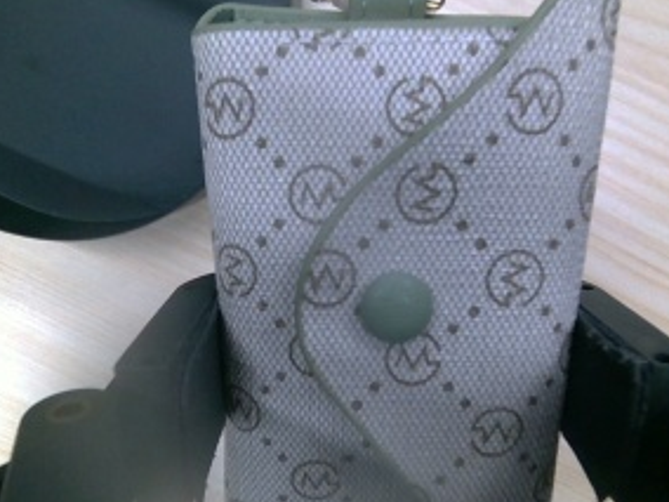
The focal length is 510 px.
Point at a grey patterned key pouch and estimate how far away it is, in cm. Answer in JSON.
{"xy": [403, 126], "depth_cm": 6.6}
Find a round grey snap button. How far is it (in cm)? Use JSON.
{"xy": [396, 302], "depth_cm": 7.1}
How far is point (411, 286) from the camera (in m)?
0.071
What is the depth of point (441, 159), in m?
0.066
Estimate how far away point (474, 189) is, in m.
0.067
